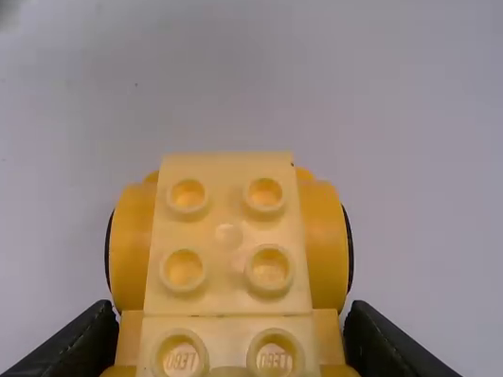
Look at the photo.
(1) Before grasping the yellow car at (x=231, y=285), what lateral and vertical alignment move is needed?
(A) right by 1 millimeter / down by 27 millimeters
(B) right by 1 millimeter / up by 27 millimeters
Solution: (B)
